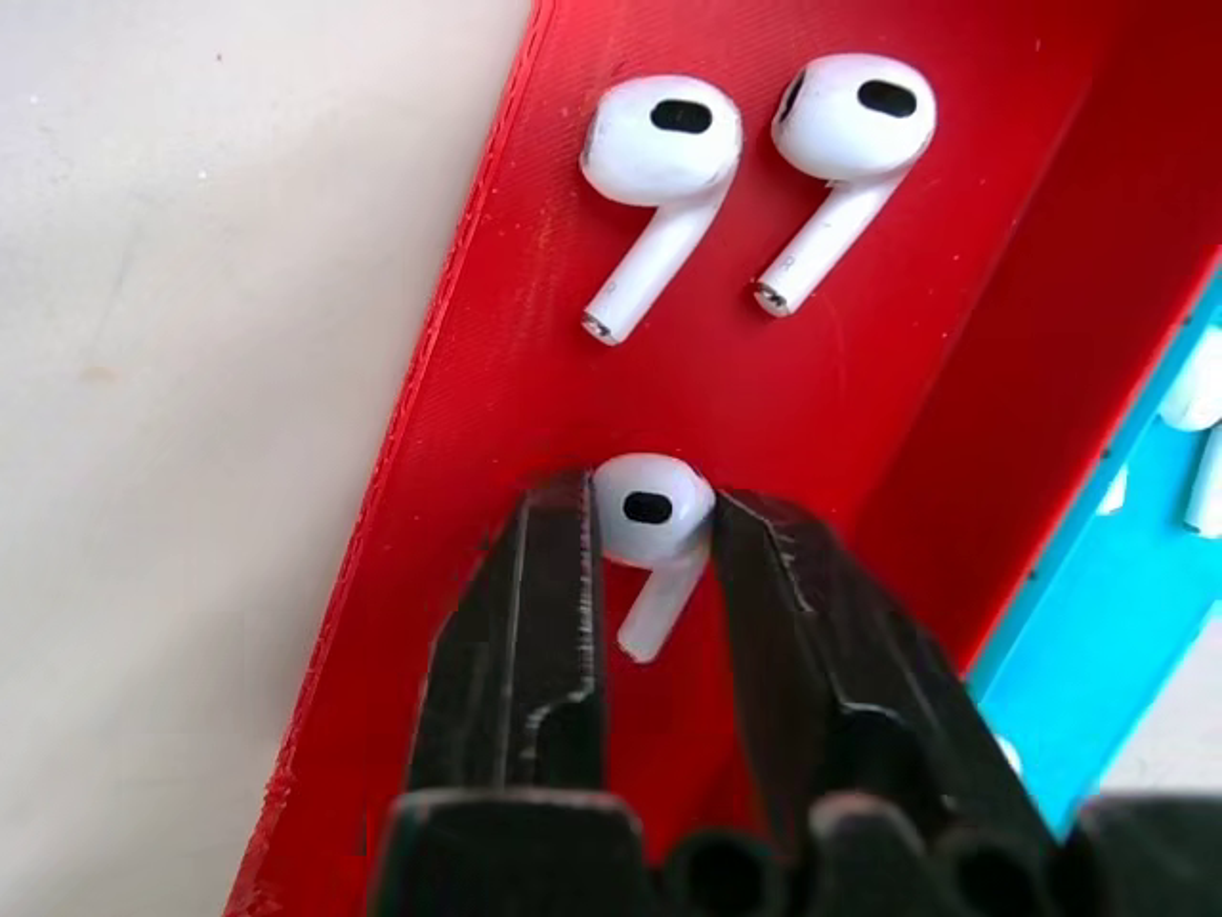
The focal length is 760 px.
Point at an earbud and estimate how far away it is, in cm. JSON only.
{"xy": [854, 119], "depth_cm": 8.8}
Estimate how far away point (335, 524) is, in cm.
10.4
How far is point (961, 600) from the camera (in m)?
0.093
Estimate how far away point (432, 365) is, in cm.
9.7
